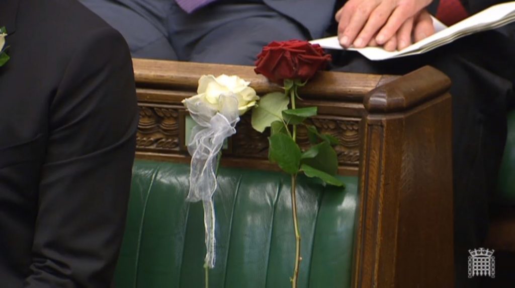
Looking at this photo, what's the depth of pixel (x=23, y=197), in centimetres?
Maybe 129.6 cm.
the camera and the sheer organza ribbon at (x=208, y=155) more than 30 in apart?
Yes.
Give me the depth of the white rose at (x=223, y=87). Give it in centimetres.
143.5 cm or so.
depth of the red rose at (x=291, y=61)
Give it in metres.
Around 1.407 m.
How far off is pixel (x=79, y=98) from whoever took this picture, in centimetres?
It's 127.9 cm away.
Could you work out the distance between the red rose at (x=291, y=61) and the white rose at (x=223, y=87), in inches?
Estimated: 3.4 in.
